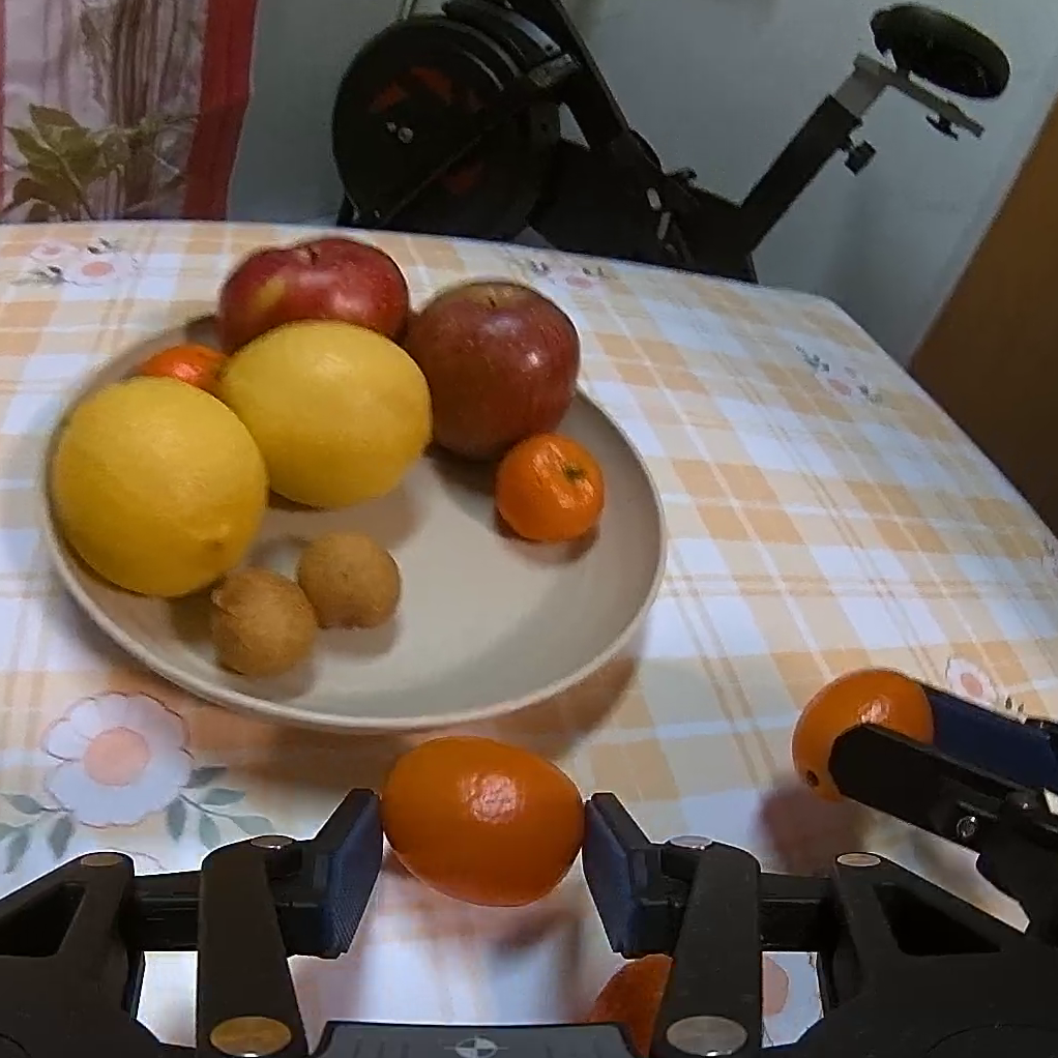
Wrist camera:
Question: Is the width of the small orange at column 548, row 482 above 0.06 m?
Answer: no

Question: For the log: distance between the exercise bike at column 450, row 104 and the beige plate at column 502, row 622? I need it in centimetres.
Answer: 122.4 cm

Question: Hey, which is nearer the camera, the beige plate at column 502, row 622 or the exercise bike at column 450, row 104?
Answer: the beige plate

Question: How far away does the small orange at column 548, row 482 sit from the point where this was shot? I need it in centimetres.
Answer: 24.1 cm

